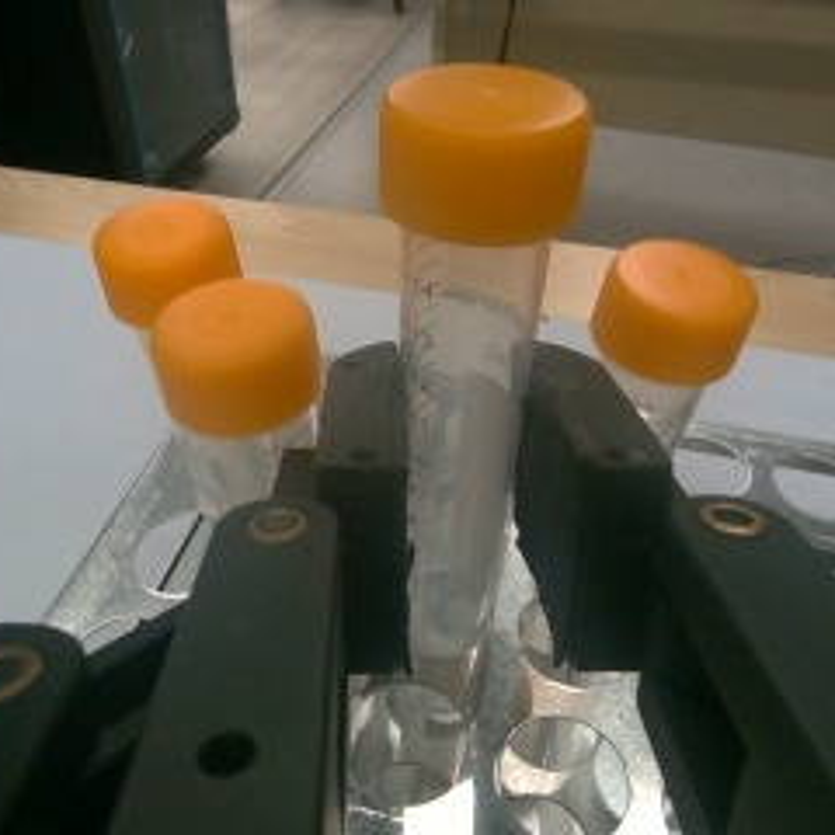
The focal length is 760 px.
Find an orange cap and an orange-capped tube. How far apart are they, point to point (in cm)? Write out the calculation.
Orange cap: at (676, 304), depth ≈ 10.0 cm
Orange-capped tube: at (234, 342), depth ≈ 9.2 cm
Offset across the image ≈ 5.7 cm
Depth offset = 10.0 - 9.2 = 0.8 cm
Total distance = √(offset across the image² + depth offset²) = √(5.7² + 0.8²) = 5.8 cm
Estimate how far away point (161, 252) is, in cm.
11.0
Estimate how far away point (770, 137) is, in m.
1.309
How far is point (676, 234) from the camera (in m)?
1.792
